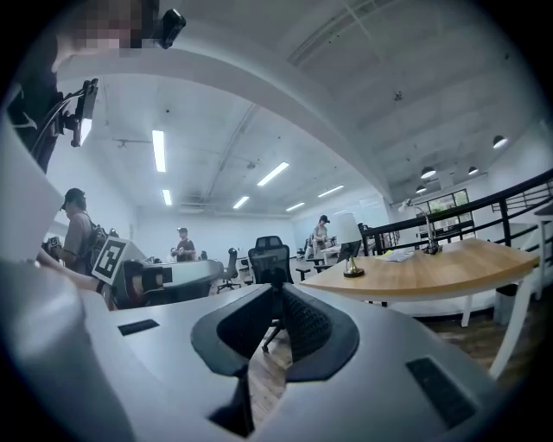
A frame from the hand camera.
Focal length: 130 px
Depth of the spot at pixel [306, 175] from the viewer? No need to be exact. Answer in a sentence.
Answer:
It's roughly 5.3 m from the lens.
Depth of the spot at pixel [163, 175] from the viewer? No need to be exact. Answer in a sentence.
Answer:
It's roughly 3.2 m from the lens.
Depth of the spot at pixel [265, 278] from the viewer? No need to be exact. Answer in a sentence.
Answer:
It's roughly 1.5 m from the lens.
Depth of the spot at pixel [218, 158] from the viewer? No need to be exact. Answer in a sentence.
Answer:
It's roughly 3.2 m from the lens.
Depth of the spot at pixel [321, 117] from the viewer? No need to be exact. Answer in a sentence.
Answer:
It's roughly 1.1 m from the lens.
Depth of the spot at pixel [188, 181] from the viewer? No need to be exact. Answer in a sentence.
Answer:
It's roughly 3.9 m from the lens.
